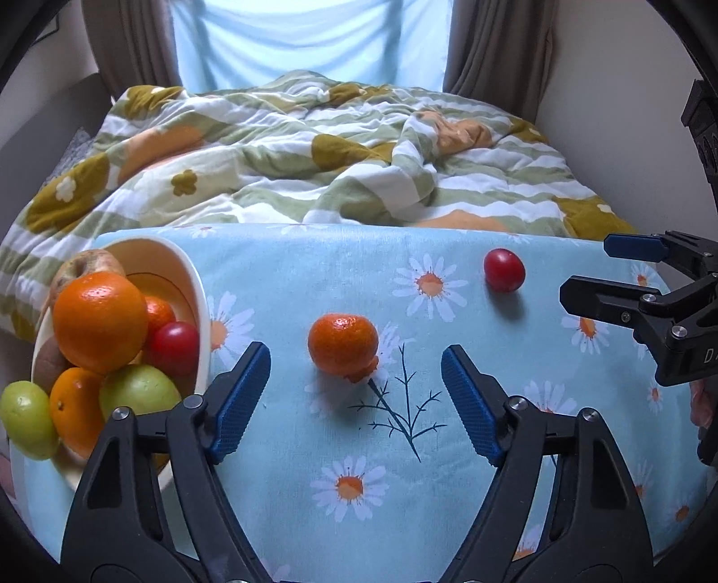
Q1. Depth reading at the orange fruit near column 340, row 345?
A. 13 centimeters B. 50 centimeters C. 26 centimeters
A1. A

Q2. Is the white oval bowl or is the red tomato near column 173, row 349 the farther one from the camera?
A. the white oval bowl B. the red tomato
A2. A

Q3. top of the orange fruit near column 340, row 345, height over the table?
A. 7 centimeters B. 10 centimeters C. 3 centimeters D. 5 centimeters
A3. C

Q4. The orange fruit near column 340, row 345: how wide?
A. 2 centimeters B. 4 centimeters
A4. B

